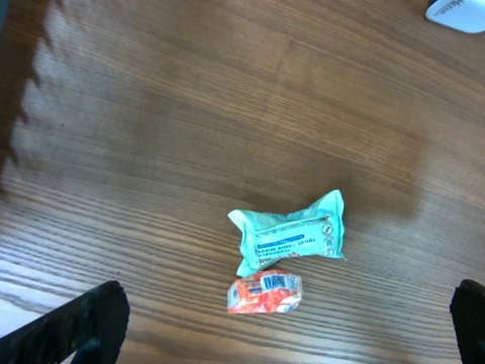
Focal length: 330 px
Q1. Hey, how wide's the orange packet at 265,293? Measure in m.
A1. approx. 0.041 metres

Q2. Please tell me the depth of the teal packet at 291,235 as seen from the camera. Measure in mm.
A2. approx. 332 millimetres

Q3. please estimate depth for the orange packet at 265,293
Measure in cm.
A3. approx. 32.9 centimetres

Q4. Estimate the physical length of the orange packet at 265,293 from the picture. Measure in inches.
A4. approx. 3.0 inches

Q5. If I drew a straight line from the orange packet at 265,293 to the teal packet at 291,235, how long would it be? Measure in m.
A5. approx. 0.064 metres

